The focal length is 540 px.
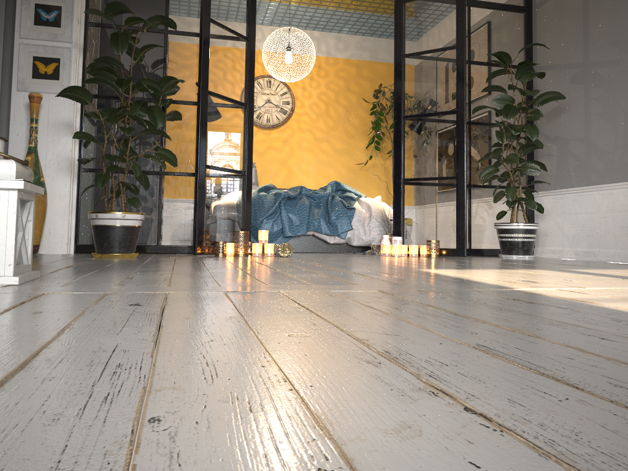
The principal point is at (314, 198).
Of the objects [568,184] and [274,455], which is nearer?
[274,455]

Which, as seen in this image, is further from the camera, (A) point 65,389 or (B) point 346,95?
(B) point 346,95

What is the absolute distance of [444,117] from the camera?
4581mm

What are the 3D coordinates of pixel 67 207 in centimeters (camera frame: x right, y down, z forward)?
(-181, 7, 398)

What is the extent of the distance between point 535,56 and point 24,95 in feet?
14.5

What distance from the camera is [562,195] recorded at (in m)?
4.71

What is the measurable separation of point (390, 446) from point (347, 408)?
10 centimetres

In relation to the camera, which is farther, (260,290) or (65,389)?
(260,290)

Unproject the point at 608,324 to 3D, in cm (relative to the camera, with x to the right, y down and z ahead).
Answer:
(59, 25, 108)

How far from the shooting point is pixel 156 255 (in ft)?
13.1

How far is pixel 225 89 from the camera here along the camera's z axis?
421 cm

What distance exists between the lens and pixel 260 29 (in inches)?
287

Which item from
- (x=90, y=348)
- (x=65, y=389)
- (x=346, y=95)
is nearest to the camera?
(x=65, y=389)

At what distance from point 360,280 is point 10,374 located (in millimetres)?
1512

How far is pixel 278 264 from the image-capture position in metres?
3.00

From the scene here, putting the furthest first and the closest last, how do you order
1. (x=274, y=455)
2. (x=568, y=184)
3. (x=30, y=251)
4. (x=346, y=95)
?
(x=346, y=95) → (x=568, y=184) → (x=30, y=251) → (x=274, y=455)

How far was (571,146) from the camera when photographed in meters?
4.62

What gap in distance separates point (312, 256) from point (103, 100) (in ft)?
6.67

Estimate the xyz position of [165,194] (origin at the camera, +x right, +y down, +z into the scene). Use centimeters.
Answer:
(-118, -3, 430)

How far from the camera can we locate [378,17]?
22.9ft

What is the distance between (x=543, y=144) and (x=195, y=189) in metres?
2.85

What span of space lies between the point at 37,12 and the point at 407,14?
300 cm

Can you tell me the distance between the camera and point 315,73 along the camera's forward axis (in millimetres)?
7443
